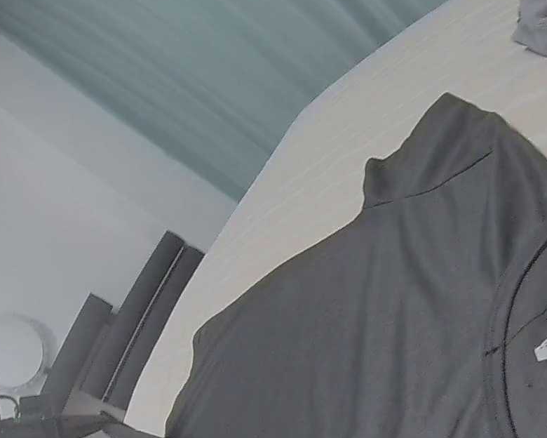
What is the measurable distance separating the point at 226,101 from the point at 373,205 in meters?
2.097

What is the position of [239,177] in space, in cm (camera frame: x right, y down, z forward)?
(-24.6, -29.6, 278.0)

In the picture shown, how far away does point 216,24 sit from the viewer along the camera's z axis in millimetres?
1964

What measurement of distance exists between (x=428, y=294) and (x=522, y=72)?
0.302 metres

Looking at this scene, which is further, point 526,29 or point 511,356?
point 526,29

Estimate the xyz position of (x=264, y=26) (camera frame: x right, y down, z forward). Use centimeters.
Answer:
(-8.9, -96.5, 186.7)

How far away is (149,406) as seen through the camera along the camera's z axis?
0.733 meters

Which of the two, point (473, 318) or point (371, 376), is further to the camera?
point (371, 376)

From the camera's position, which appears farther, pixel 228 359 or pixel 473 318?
pixel 228 359

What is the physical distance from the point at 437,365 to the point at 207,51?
223.6 centimetres

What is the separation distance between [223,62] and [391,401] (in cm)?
220.4

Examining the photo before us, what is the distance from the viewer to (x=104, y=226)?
2.498 metres

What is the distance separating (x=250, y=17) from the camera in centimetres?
186.1

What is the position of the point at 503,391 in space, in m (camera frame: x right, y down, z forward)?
(0.109, 0.079, 0.136)

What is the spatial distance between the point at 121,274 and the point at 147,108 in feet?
3.581

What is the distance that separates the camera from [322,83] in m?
1.952

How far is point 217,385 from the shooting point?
17.79 inches

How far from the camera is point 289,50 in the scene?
6.255 feet

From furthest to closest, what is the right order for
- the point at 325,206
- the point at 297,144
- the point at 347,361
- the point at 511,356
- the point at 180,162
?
the point at 180,162 > the point at 297,144 > the point at 325,206 > the point at 347,361 > the point at 511,356

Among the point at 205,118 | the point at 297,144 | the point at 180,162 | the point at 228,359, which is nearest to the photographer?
the point at 228,359

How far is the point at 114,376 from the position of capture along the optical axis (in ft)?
6.972

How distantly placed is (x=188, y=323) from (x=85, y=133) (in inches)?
89.08

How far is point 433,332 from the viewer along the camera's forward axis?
20.6cm
